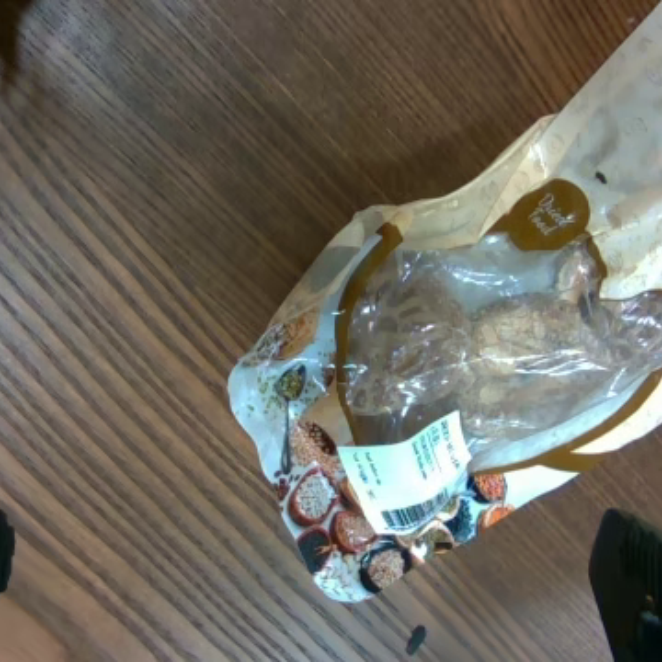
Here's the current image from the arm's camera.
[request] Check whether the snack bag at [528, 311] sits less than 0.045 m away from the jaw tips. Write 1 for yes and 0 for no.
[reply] 0
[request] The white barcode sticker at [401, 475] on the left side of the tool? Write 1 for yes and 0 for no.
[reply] 0
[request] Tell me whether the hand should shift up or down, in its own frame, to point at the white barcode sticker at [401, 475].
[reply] down
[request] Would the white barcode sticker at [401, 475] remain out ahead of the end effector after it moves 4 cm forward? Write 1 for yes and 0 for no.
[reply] 1
